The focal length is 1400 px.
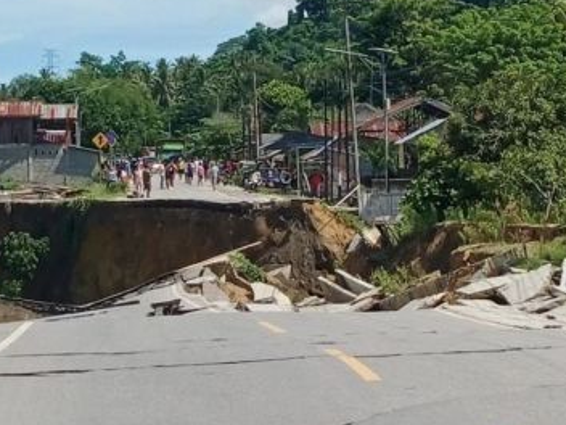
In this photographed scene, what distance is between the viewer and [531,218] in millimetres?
41742

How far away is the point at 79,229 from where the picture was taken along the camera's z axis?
6587 centimetres

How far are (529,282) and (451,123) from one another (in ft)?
61.8

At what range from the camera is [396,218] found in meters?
55.5

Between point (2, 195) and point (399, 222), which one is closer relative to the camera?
point (399, 222)

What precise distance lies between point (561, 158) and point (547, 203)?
1365mm

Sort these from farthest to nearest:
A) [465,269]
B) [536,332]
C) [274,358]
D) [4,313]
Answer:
1. [4,313]
2. [465,269]
3. [536,332]
4. [274,358]

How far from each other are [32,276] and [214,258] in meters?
15.1

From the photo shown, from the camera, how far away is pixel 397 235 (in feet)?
158

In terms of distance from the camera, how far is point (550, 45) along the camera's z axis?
75133mm

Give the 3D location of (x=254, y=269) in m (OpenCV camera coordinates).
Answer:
(-1.03, 2.07, 51.16)

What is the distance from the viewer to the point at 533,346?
16023 millimetres

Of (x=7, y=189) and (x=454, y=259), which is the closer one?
(x=454, y=259)

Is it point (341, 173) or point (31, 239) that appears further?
point (341, 173)

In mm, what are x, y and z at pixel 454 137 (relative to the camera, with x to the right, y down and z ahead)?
(5305, -2330, 43880)

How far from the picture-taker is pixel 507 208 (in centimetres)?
4209

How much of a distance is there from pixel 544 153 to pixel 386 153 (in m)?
18.9

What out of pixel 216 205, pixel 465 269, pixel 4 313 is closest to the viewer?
pixel 465 269

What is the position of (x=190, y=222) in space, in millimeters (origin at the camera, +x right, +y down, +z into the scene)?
(-4038, 458, 61142)

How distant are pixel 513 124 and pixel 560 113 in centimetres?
180

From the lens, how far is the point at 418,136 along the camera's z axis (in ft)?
209

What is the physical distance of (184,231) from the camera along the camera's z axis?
61.4 m

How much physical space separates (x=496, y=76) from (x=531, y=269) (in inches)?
699
